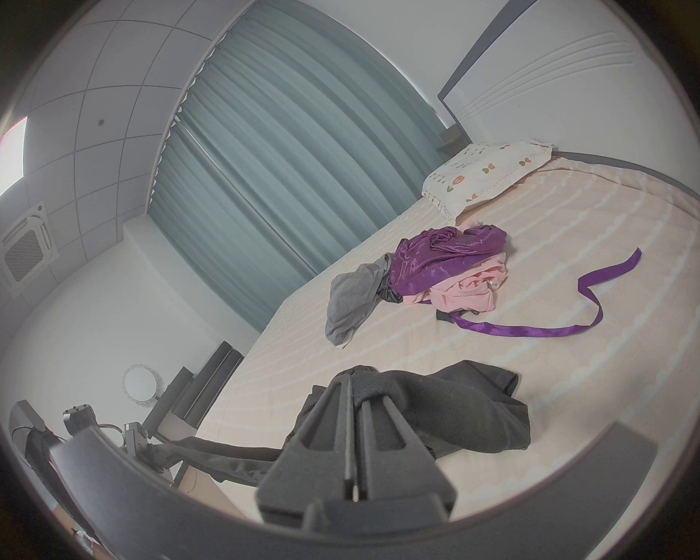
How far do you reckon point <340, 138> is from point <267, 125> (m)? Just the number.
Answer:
0.66
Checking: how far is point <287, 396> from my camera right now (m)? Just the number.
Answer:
0.50
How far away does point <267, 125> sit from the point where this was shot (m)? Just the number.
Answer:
1.23
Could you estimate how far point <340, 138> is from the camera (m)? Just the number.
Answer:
1.24
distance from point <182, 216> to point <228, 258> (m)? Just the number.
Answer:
0.90
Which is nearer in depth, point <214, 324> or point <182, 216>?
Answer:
point <182, 216>
